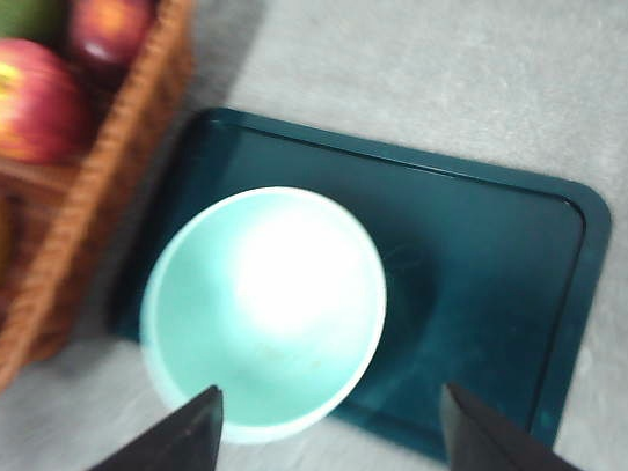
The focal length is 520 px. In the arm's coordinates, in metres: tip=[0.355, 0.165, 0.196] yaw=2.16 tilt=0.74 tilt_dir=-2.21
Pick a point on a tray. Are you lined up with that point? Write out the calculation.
Tray: at (495, 291)
Going straight down, the gripper lands at: (419, 429)
Gap right in the image: about 0.043 m
Gap up in the image: about 0.071 m
Image right, in the arm's axes = (cos(yaw), sin(yaw)) = (cos(2.16), sin(2.16)) = (-0.556, 0.831)
Image up, in the arm's axes = (-sin(yaw), cos(yaw)) = (-0.831, -0.556)
Move = gap right * image right + gap up * image up = 0.043 * (-0.556, 0.831) + 0.071 * (-0.831, -0.556) = (-0.083, -0.004) m
New position = tip + move = (0.355, 0.165) + (-0.083, -0.004) = (0.272, 0.161) m
Length of the move = sqrt((-0.083)^2 + (-0.004)^2) = 0.083 m
Lined up (within 0.02 m)? 0.083 >= 0.02, so no
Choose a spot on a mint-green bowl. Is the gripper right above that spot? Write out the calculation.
Mint-green bowl: at (264, 310)
Going straight down, the gripper lands at: (419, 429)
Gap right in the image: about -0.087 m
Gap up in the image: about 0.066 m
Image right, in the arm's axes = (cos(yaw), sin(yaw)) = (cos(2.16), sin(2.16)) = (-0.556, 0.831)
Image up, in the arm's axes = (-sin(yaw), cos(yaw)) = (-0.831, -0.556)
Move = gap right * image right + gap up * image up = -0.087 * (-0.556, 0.831) + 0.066 * (-0.831, -0.556) = (-0.006, -0.109) m
New position = tip + move = (0.355, 0.165) + (-0.006, -0.109) = (0.349, 0.056) m
Length of the move = sqrt((-0.006)^2 + (-0.109)^2) = 0.109 m
Lined up (within 0.02 m)? 0.109 >= 0.02, so no
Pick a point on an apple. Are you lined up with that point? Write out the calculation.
Apple: at (12, 101)
Going straight down, the gripper lands at: (419, 429)
Gap right in the image: about -0.214 m
Gap up in the image: about 0.176 m
Image right, in the arm's axes = (cos(yaw), sin(yaw)) = (cos(2.16), sin(2.16)) = (-0.556, 0.831)
Image up, in the arm's axes = (-sin(yaw), cos(yaw)) = (-0.831, -0.556)
Move = gap right * image right + gap up * image up = -0.214 * (-0.556, 0.831) + 0.176 * (-0.831, -0.556) = (-0.027, -0.276) m
New position = tip + move = (0.355, 0.165) + (-0.027, -0.276) = (0.328, -0.111) m
Length of the move = sqrt((-0.027)^2 + (-0.276)^2) = 0.277 m
Lined up (within 0.02 m)? 0.277 >= 0.02, so no
